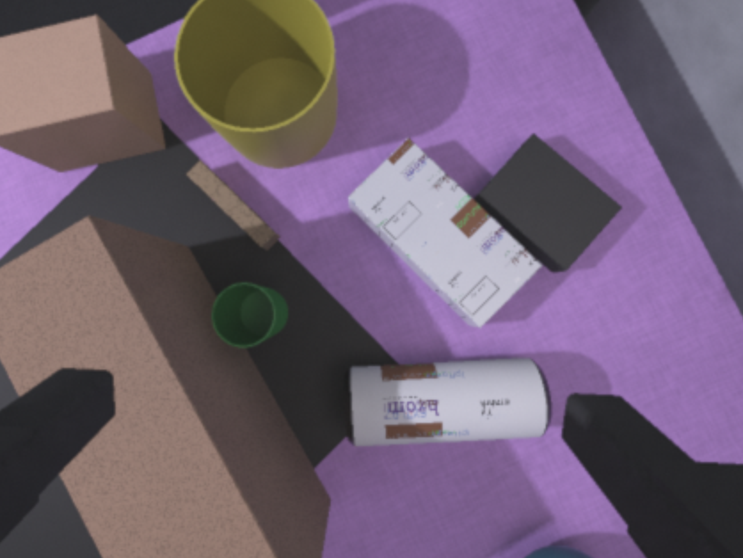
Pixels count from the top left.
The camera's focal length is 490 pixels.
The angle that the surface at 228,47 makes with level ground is 88 deg.
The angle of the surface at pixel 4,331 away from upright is 90 deg.
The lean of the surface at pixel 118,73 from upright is 0 deg.
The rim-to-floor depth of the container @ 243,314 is 6 cm.
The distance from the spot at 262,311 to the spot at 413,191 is 15 cm.
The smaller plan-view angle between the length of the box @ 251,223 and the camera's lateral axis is 44 deg.
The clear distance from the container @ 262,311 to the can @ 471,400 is 6 cm.
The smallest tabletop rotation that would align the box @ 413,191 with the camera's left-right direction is 45 deg.
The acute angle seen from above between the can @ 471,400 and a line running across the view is 4 deg.
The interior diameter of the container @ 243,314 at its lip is 4 cm.
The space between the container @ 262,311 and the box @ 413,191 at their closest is 8 cm.
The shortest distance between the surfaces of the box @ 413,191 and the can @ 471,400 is 2 cm.
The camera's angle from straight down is 3 deg.
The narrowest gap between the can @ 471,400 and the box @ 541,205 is 7 cm.
